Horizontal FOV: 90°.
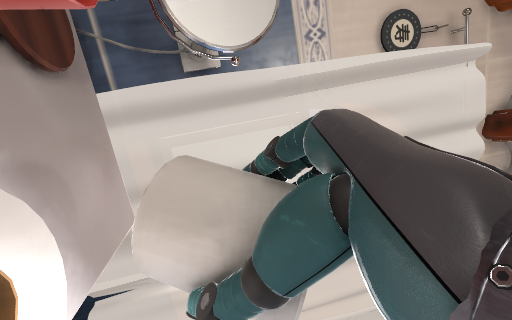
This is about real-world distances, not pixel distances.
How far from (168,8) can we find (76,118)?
21.1 cm

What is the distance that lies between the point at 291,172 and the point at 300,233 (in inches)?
4.17

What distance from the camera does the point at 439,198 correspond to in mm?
56

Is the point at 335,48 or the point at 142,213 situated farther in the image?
the point at 335,48

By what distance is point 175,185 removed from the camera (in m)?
0.144

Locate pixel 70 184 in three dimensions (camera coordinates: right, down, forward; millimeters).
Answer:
(-241, 32, 336)

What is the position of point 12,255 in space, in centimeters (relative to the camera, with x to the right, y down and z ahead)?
(-11.3, 4.4, 12.0)

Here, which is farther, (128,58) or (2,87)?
(128,58)

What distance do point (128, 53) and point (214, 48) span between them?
0.310 meters

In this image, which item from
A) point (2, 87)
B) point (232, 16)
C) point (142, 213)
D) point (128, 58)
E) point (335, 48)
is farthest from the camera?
point (335, 48)

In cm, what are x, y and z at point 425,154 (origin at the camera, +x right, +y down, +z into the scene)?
(4.5, -0.1, 6.8)

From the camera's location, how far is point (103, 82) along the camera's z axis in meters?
0.562

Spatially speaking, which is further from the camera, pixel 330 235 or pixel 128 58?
pixel 128 58

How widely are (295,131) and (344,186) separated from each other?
68mm

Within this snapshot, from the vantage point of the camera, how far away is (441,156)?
0.067 m

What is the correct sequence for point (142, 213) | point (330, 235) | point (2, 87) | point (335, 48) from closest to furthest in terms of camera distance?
point (330, 235), point (142, 213), point (2, 87), point (335, 48)

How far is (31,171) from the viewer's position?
27.4cm

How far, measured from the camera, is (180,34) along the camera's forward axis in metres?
0.557

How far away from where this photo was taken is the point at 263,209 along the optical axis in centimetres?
13.4

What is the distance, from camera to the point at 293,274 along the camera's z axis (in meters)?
0.086

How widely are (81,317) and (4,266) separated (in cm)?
74.8

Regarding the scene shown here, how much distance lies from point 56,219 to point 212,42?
0.288 m

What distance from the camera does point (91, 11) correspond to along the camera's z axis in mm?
530
